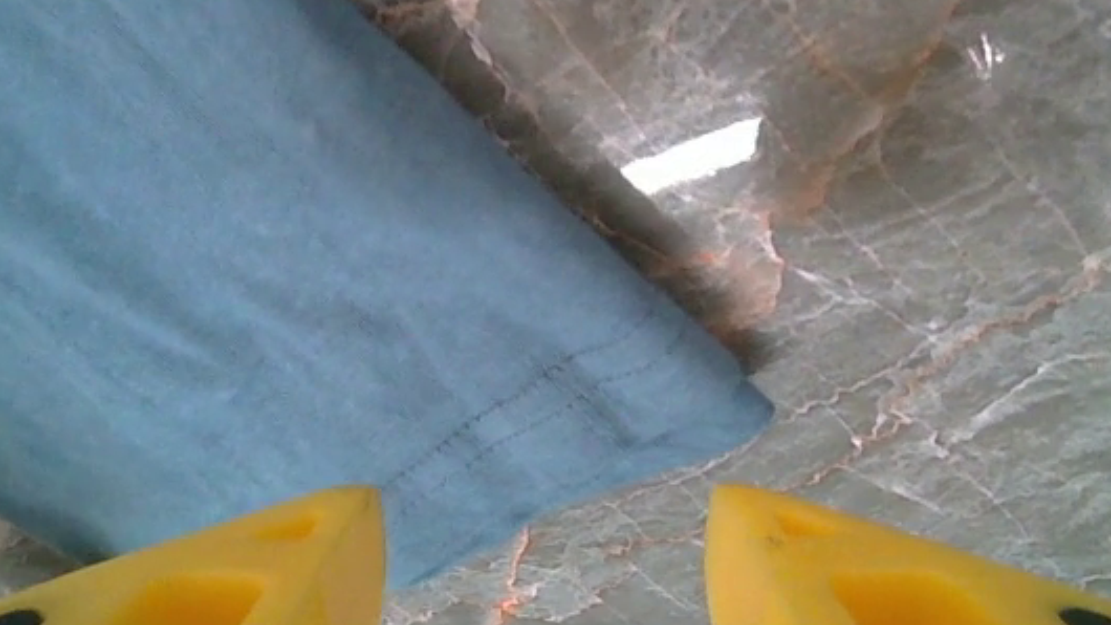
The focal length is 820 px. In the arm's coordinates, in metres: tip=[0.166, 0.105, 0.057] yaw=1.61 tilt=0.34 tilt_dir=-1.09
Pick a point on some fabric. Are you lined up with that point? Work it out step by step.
Fabric: pixel (204, 267)
Spot straight below the gripper: (623, 303)
Offset right in the image: about -0.075 m
Offset up in the image: about -0.008 m, after correcting for the viewing angle (in raw pixels, the point is above the landing spot)
Image right, in the arm's axes = (cos(yaw), sin(yaw)) = (cos(1.61), sin(1.61)) = (-0.039, 0.999)
Image up, in the arm's axes = (-sin(yaw), cos(yaw)) = (-0.999, -0.039)
Move = offset right * image right + offset up * image up = -0.075 * (-0.039, 0.999) + (-0.008) * (-0.999, -0.039) = (0.011, -0.075) m
Target = tip + move = (0.166, 0.105) + (0.011, -0.075) = (0.177, 0.030) m
Length of the move = sqrt(0.011^2 + (-0.075)^2) = 0.076 m
Lined up (within 0.02 m)? 0.076 >= 0.02, so no
